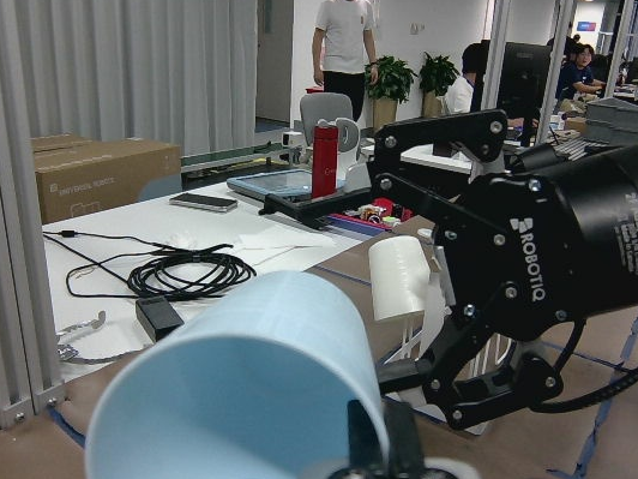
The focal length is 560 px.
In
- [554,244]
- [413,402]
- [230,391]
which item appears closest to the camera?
[230,391]

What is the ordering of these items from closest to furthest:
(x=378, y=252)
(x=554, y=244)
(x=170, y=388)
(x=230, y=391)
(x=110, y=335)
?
(x=170, y=388) → (x=230, y=391) → (x=554, y=244) → (x=378, y=252) → (x=110, y=335)

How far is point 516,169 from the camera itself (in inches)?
10.60

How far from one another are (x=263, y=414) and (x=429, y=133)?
0.14 metres

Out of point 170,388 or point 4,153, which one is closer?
point 170,388

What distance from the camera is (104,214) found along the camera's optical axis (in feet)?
4.46

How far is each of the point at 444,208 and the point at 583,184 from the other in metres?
0.06

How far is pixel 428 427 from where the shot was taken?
0.56 metres

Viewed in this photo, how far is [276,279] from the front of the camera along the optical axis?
194mm

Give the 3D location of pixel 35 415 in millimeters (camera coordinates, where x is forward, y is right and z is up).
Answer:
(542, -269, -168)

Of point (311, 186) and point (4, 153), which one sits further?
point (311, 186)

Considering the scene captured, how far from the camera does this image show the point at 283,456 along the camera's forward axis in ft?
0.61

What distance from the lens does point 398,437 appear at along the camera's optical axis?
134mm

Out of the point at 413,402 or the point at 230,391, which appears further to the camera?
the point at 413,402

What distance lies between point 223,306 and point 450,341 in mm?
136

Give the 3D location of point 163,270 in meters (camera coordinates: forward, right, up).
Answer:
(1.042, -0.286, -0.058)

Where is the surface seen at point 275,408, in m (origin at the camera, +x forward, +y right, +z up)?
(0.200, -0.016, -0.060)

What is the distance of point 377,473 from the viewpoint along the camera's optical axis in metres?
0.12

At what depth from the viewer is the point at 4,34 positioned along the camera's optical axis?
44.0cm

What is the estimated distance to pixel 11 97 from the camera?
45.5cm

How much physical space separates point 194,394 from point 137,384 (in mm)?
25

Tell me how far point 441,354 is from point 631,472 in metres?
0.38

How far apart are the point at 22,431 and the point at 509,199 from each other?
0.49m
